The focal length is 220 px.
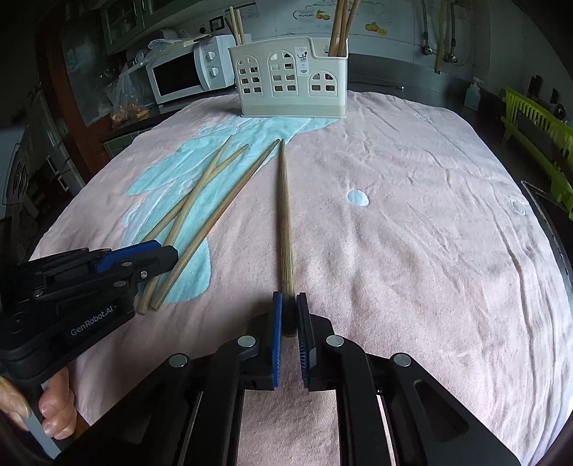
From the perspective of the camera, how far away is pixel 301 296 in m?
0.114

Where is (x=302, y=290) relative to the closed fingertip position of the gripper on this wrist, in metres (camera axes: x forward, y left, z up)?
(0.003, -0.009, 0.008)

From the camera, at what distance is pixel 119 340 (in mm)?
116

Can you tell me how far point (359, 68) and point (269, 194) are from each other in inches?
39.70

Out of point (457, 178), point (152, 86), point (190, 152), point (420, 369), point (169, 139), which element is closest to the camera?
point (420, 369)

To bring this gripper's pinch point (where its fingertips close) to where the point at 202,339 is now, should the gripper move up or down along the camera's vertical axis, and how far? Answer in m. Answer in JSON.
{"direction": "down", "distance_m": 0.021}

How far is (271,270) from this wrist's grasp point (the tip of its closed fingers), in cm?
2.6

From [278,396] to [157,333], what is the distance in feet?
0.289

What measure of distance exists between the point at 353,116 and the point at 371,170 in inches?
6.92

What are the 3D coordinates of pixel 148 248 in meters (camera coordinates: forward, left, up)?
(0.150, 0.108, -0.004)

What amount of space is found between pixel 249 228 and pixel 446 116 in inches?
20.08

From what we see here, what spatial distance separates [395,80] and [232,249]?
3.601 feet

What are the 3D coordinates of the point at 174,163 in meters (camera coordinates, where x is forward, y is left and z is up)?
(0.267, 0.155, 0.112)

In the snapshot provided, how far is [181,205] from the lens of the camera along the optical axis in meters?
0.199

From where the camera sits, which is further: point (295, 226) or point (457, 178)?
point (457, 178)

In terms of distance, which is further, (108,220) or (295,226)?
(108,220)

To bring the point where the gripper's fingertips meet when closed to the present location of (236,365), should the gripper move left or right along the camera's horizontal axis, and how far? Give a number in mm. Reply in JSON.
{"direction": "left", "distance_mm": 17}

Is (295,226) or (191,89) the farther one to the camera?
(191,89)

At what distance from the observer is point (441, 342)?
0.318 ft

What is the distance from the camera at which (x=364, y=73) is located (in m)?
0.751

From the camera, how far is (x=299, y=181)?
202 millimetres

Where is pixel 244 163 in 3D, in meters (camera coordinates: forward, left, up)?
(0.236, 0.047, 0.091)

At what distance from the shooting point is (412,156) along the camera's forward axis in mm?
221

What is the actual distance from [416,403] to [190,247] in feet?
0.555

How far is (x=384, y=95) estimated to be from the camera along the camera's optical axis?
410 mm

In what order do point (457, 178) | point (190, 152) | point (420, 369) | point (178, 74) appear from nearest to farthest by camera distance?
1. point (420, 369)
2. point (457, 178)
3. point (190, 152)
4. point (178, 74)

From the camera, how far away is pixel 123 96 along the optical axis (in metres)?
0.739
